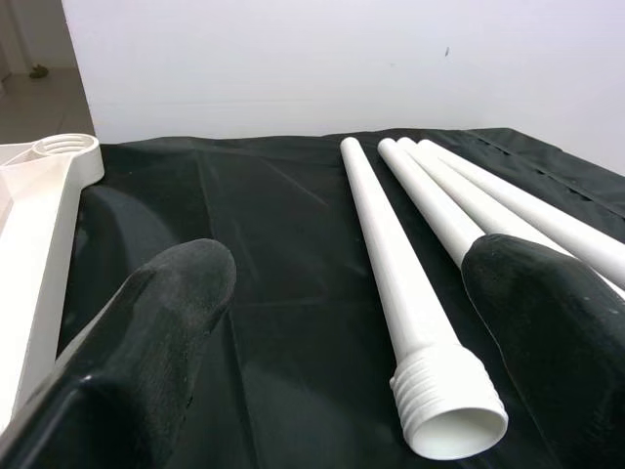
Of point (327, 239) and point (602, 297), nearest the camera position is point (602, 297).
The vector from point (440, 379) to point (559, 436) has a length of 13.3 centimeters.
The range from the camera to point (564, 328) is 6.6 centimeters.
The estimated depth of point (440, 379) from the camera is 19.2 centimeters.
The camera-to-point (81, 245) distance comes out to 33.8 centimeters.
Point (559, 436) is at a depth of 6.6 centimeters.
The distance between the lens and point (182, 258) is 8.3 centimeters.
